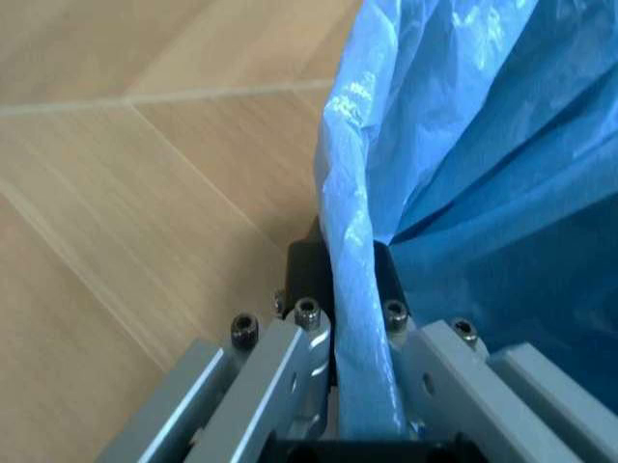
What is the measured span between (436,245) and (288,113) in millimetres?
251

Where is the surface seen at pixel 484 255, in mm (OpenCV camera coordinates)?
(115, 10, 200)

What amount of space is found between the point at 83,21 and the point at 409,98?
44.7 cm

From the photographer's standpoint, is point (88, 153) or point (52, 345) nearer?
point (52, 345)

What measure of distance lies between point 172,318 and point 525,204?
1.000 feet

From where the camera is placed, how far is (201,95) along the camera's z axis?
1.282ft

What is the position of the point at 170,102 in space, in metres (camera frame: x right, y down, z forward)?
(-0.167, -0.122, 0.381)

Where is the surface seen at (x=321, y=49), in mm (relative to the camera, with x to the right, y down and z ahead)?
(21, -196, 438)

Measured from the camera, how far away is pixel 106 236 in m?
0.327

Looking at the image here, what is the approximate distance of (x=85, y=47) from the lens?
39.0cm

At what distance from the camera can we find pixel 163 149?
36.0 cm

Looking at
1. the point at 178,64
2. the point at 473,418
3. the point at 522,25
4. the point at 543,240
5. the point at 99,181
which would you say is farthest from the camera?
the point at 178,64

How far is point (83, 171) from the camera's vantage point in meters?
0.341

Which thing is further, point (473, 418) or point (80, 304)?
point (80, 304)

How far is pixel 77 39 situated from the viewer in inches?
15.46

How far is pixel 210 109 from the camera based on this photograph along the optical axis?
0.384 meters

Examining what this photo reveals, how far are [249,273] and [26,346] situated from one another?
211 mm

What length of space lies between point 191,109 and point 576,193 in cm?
37.1

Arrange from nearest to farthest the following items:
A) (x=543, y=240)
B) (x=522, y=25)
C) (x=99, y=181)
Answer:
1. (x=522, y=25)
2. (x=543, y=240)
3. (x=99, y=181)

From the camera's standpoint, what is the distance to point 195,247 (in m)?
0.336

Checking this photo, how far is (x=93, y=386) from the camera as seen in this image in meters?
0.288

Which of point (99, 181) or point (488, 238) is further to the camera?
point (99, 181)

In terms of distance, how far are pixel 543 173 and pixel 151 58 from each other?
1.397ft
